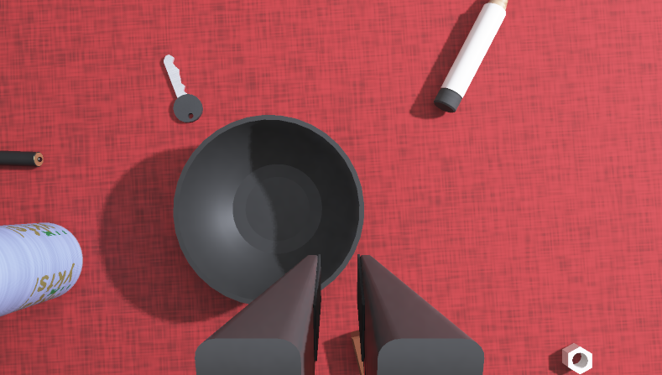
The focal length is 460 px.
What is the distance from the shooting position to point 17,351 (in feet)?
1.051

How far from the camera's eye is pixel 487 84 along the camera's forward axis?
322mm

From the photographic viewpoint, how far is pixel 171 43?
32.6 centimetres

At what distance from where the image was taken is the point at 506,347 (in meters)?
0.316

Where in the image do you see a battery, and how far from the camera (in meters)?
(11,158), 0.314 meters

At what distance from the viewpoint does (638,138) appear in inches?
12.57

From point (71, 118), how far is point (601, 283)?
0.390 m

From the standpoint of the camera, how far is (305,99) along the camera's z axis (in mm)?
323

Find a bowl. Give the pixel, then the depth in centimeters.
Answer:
(267, 205), 31.7 centimeters

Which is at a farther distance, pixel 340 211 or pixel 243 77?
pixel 243 77

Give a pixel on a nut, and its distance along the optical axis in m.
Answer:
[584,360], 0.311 m

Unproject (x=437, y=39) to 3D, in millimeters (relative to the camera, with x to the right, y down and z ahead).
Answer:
(76, -106, 323)

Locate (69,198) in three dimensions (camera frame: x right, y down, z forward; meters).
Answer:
(-0.185, 0.008, 0.323)

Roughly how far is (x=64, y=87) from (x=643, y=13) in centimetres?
41.6

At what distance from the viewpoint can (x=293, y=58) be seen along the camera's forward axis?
0.324 m

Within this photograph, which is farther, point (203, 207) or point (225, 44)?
point (225, 44)

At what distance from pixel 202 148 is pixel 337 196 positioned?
0.092m

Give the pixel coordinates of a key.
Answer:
(183, 99)

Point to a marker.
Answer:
[473, 51]

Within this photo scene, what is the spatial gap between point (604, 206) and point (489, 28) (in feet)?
0.486

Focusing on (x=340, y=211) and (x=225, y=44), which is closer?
(x=340, y=211)

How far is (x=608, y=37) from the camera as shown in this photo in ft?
1.056
